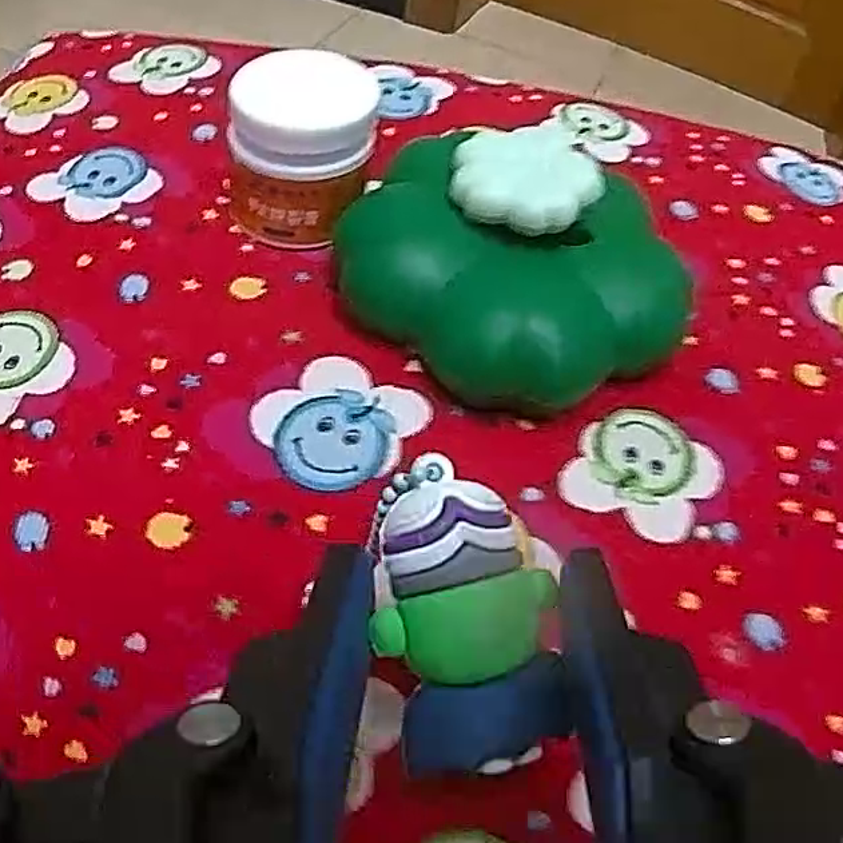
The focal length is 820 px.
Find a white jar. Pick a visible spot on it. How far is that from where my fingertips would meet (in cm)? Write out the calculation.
Where the fingertips would meet: at (474, 572), depth: about 13.1 cm
White jar: at (302, 104), depth: about 20.0 cm
Forward = object depth - fingertip depth = 20.0 - 13.1 = 6.9 cm
Right of the fingertips: about -4.4 cm
Down from the fingertips: about -9.9 cm
Distance = sqrt(forward^2 + right^2 + down^2) = sqrt(6.9^2 + (-4.4)^2 + (-9.9)^2) = 12.8 cm
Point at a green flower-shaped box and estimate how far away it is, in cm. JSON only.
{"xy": [519, 322], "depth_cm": 19.0}
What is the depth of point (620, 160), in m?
0.280
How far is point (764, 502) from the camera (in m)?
0.192
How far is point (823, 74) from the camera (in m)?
1.496
